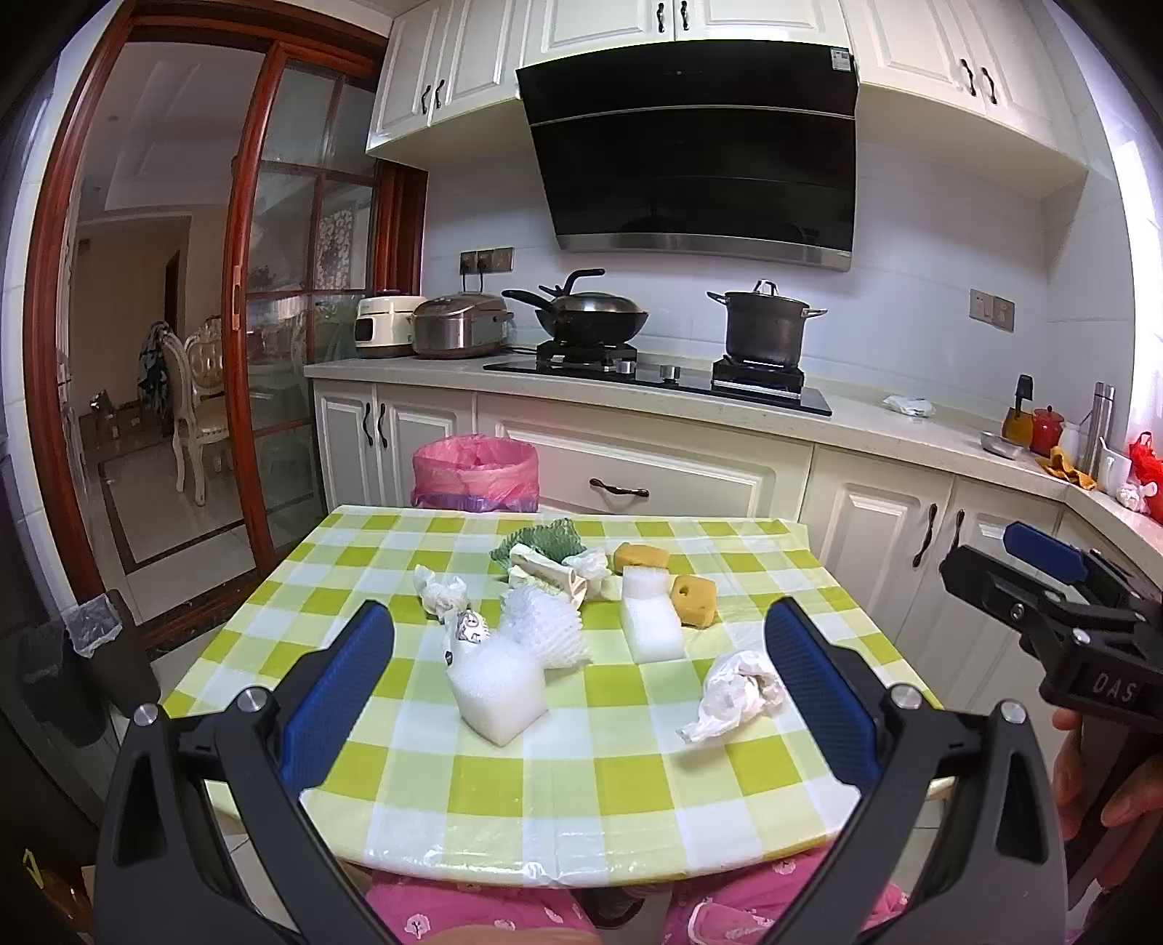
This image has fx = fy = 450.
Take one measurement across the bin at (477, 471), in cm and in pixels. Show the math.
True size ≈ 23.2 cm
Edge pixels: (412, 473), (538, 473)
Size in the image = 538 - 412 = 126 px
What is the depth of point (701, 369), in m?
1.286
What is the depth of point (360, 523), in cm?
67.5
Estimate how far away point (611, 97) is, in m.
0.861
